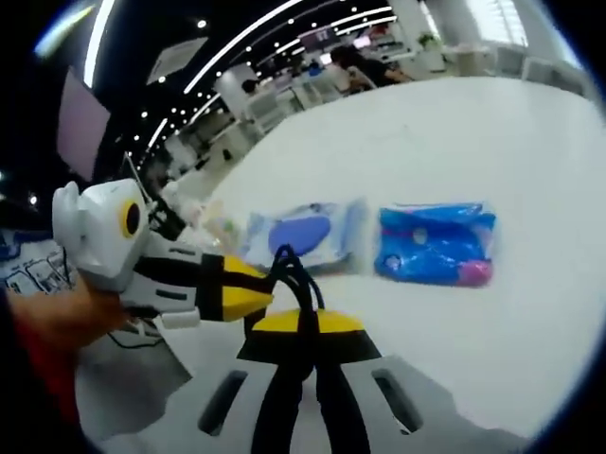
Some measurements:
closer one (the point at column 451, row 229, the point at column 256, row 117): point at column 451, row 229
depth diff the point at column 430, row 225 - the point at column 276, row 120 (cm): -233
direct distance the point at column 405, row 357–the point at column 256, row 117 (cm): 279
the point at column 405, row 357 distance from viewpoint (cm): 13
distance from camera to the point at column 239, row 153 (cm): 425
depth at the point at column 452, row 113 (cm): 35
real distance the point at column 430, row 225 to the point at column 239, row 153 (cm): 469
